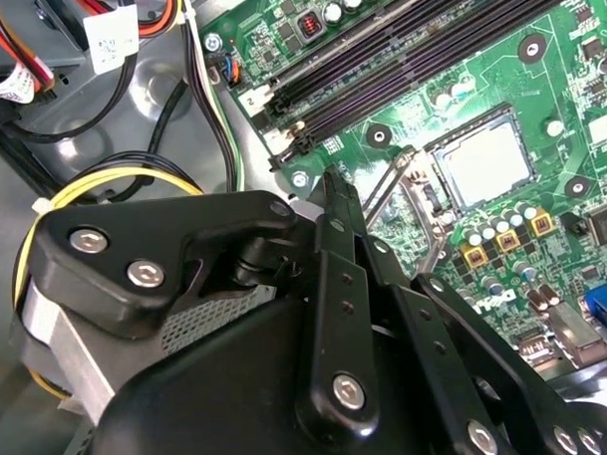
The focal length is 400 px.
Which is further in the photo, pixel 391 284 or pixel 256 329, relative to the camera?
pixel 391 284

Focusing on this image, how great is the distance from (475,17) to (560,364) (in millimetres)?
199

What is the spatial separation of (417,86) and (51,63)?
0.504ft

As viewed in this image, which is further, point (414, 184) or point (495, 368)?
point (414, 184)

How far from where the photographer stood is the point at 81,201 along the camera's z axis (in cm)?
20.8

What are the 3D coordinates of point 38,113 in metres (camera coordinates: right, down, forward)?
(-0.128, -0.055, 0.188)

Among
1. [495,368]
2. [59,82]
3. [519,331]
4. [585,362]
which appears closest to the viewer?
[495,368]

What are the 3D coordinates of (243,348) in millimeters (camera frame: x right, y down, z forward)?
(-11, 22, 70)

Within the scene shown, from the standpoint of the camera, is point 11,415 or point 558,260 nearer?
point 11,415

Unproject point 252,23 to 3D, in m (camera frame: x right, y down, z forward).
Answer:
(-0.022, -0.087, 0.166)

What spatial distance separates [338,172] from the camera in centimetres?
19.4

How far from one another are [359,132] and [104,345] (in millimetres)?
148

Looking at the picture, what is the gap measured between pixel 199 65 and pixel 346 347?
0.139m

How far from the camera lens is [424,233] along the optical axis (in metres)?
0.209

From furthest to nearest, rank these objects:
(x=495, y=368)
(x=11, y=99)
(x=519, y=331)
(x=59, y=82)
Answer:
(x=519, y=331)
(x=59, y=82)
(x=11, y=99)
(x=495, y=368)

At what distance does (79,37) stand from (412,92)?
15.0 centimetres

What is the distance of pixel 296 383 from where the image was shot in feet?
0.223

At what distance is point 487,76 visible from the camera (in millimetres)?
174

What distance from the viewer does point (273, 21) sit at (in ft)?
0.543

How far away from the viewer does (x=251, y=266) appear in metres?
0.112

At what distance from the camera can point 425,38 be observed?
6.52 inches

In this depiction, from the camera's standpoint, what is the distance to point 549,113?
18.1 centimetres
